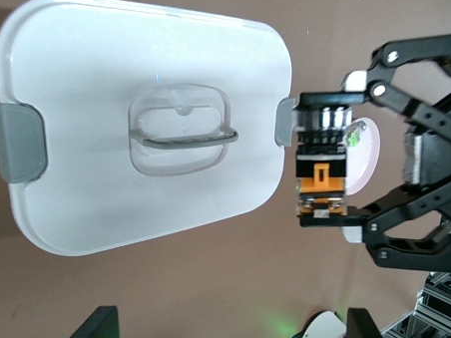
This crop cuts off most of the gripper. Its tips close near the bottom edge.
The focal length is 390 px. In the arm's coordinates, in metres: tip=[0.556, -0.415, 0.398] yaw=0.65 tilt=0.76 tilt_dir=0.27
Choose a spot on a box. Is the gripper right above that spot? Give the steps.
Box: pixel (84, 89)
Going straight down, the gripper lands at: (57, 185)
Offset right in the picture: about 0.036 m
Offset up in the picture: about 0.081 m
Picture right, in the arm's axes = (cos(yaw), sin(yaw)) = (cos(0.65), sin(0.65)) = (0.796, 0.605)
Picture up, in the arm's axes = (-sin(yaw), cos(yaw)) = (-0.605, 0.796)
Move = offset right * picture right + offset up * picture up = 0.036 * (0.796, 0.605) + 0.081 * (-0.605, 0.796) = (-0.020, 0.086) m
Goal = tip + move = (0.556, -0.415) + (-0.020, 0.086) = (0.536, -0.329) m
Length of the move = sqrt((-0.020)^2 + 0.086^2) = 0.088 m
Lined up (within 0.02 m)? 0.088 >= 0.02, so no
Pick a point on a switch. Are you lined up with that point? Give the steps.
Switch: pixel (321, 167)
Going straight down, the gripper lands at: (57, 185)
Offset right in the picture: about 0.101 m
Offset up in the picture: about 0.042 m
Picture right, in the arm's axes = (cos(yaw), sin(yaw)) = (cos(0.65), sin(0.65)) = (0.796, 0.605)
Picture up, in the arm's axes = (-sin(yaw), cos(yaw)) = (-0.605, 0.796)
Move = offset right * picture right + offset up * picture up = 0.101 * (0.796, 0.605) + 0.042 * (-0.605, 0.796) = (0.055, 0.095) m
Goal = tip + move = (0.556, -0.415) + (0.055, 0.095) = (0.611, -0.320) m
Length of the move = sqrt(0.055^2 + 0.095^2) = 0.110 m
Lined up (within 0.02 m)? 0.110 >= 0.02, so no
